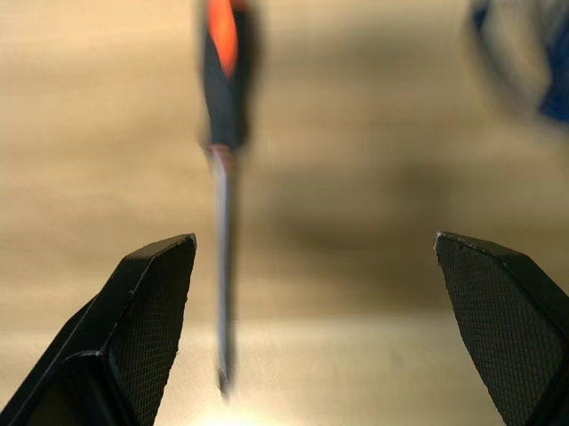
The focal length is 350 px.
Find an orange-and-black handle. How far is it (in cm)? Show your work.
Position in the image: (228, 55)
Opposite edges: (203, 74), (250, 76)
Apparent size = sqrt((250 - 203)^2 + (76 - 74)^2) = 47 px
Real size: about 2.3 cm
Depth = focal length * real size / apparent size = 350 * 2.3 / 47 = 17.1 cm
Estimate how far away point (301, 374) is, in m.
0.144
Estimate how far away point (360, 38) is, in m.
0.170
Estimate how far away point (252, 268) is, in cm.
15.3
